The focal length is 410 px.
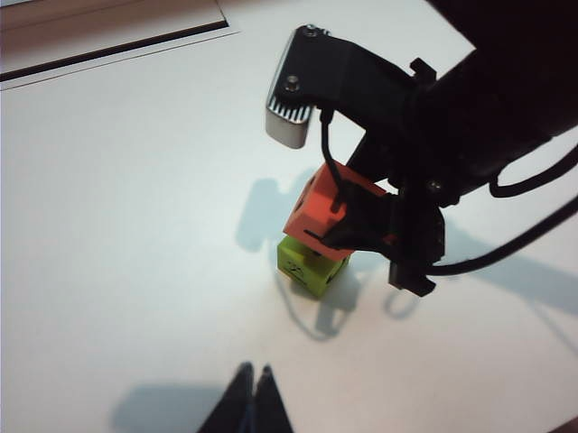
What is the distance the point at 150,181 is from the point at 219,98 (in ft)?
0.452

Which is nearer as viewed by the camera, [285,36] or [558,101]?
[558,101]

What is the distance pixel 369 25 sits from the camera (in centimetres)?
57.7

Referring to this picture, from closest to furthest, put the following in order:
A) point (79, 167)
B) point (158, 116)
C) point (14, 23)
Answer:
point (79, 167) < point (158, 116) < point (14, 23)

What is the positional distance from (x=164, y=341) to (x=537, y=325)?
13.45 inches

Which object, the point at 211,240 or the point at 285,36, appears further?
the point at 285,36

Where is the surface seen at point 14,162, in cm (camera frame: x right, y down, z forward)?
(-30.8, -6.0, 45.0)

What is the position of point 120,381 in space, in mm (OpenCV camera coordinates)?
(-149, 139, 350)

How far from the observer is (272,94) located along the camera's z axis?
0.214m

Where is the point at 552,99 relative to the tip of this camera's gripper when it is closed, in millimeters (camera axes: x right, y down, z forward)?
(116, -87, 77)

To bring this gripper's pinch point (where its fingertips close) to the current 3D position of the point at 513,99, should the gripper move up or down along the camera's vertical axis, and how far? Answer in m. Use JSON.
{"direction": "up", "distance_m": 0.090}

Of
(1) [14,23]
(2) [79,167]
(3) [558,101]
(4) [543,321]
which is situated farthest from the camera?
(1) [14,23]

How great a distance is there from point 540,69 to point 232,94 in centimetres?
39.8

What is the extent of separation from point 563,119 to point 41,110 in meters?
0.525

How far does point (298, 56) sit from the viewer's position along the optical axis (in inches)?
8.47

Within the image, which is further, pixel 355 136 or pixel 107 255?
pixel 355 136

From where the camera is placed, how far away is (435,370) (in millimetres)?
361

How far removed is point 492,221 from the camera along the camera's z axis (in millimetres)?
434

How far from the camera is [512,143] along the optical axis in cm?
19.7

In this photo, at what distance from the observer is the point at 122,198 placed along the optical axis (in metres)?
0.433

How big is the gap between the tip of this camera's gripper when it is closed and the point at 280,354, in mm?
281

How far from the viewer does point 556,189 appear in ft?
1.494

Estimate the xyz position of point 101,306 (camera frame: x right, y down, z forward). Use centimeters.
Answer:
(-18.0, 8.2, 38.0)

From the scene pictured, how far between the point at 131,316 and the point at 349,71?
0.292 metres

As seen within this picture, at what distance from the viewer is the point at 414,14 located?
0.592m

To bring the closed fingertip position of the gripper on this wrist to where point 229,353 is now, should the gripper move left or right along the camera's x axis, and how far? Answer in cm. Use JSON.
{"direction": "left", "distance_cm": 5.0}

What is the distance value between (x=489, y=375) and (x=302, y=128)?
28.6 centimetres
